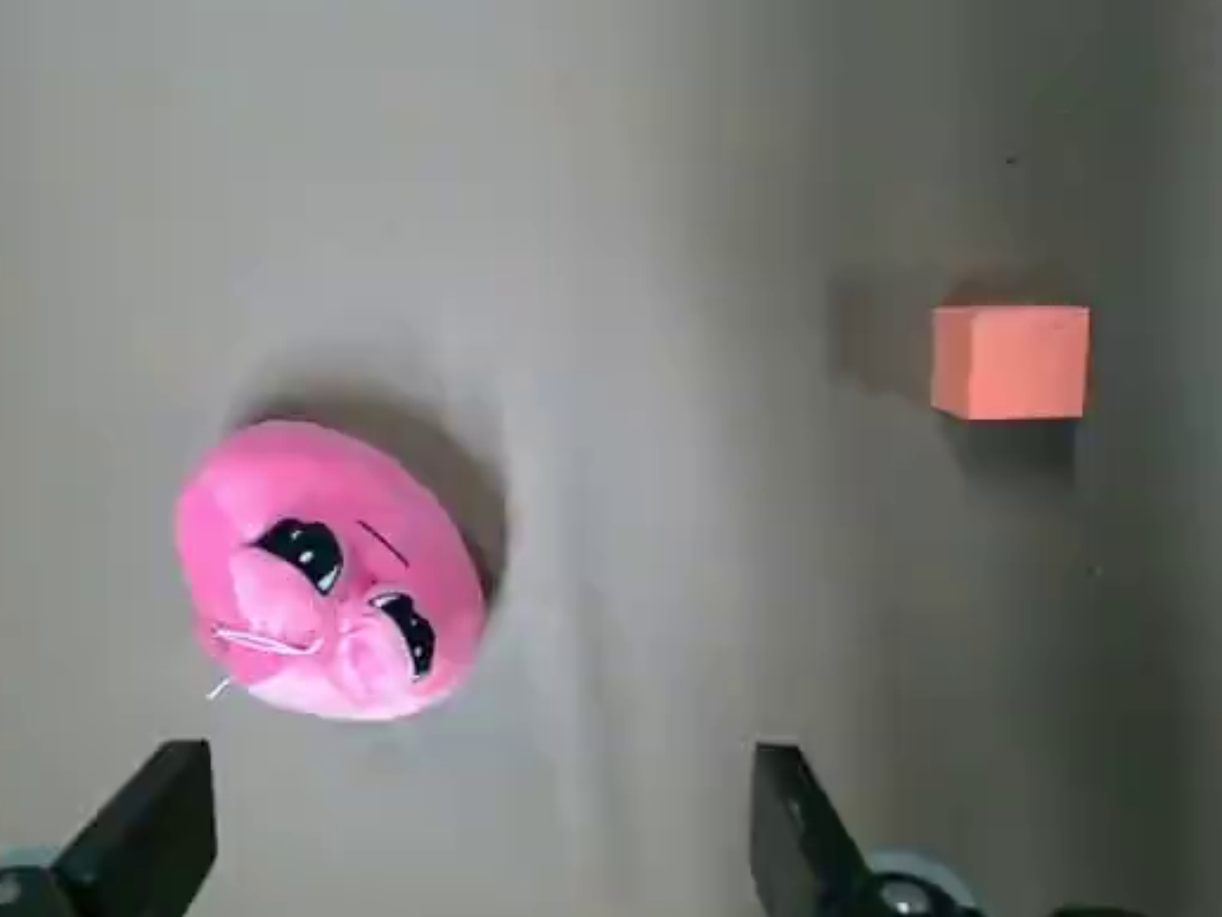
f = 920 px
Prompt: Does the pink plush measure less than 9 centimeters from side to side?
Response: no

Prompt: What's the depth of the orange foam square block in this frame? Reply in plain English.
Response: Depth: 50.2 centimeters.

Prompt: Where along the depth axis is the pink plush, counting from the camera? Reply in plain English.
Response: Around 44.3 centimeters.

